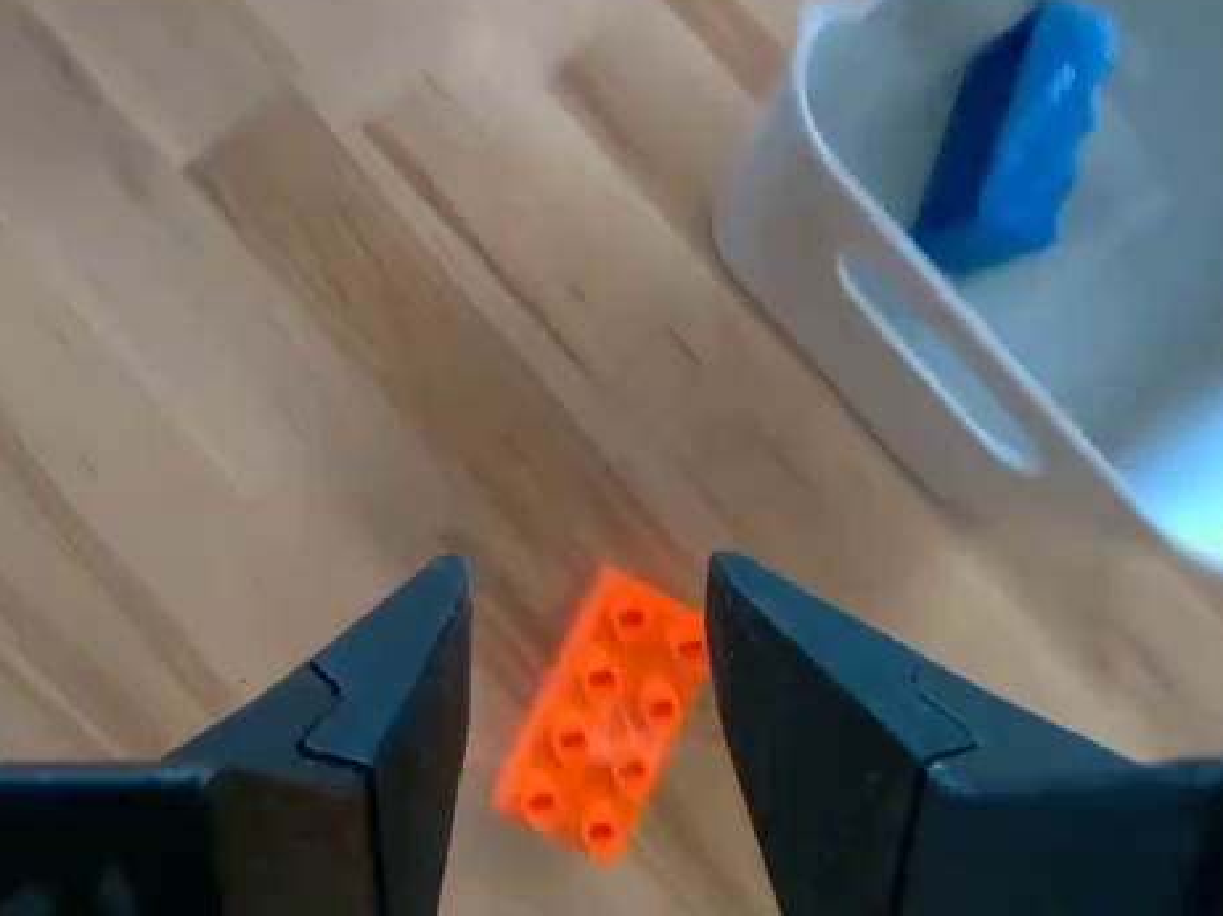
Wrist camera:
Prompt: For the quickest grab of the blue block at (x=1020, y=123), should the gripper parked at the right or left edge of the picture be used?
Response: right

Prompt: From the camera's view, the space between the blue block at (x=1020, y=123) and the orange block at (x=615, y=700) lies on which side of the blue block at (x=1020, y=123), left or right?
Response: left

